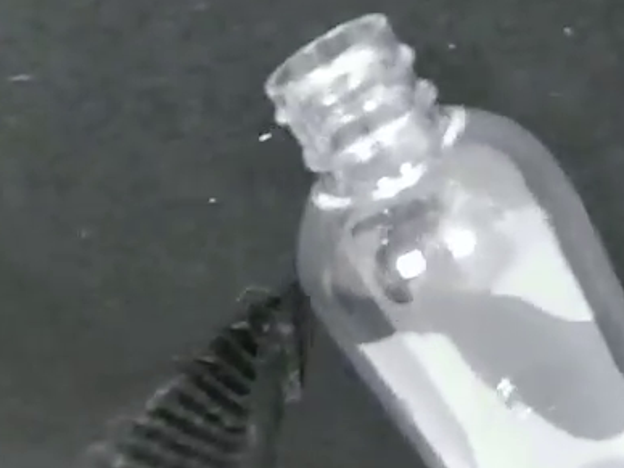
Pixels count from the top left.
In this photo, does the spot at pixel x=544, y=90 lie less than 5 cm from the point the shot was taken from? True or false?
False.
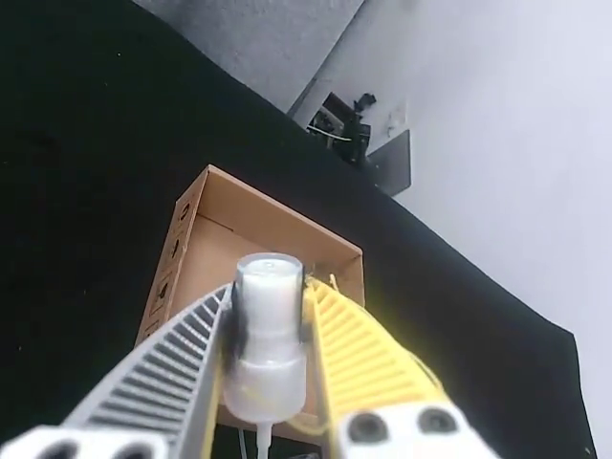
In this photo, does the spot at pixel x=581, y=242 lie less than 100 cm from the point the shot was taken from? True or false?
True.
